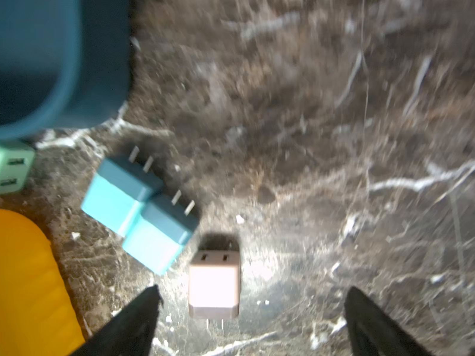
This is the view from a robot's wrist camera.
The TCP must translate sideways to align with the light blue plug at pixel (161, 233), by 0.070 m to the left.
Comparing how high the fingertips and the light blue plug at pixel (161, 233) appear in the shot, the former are lower.
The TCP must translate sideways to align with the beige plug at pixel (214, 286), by 0.030 m to the left.
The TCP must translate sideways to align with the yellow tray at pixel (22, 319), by 0.167 m to the left.
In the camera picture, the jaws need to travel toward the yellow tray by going down.
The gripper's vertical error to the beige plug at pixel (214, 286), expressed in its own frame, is 0.054 m down.
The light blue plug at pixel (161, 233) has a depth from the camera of 0.154 m.
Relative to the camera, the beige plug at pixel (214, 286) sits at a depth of 0.160 m.
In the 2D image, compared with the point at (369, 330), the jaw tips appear higher.
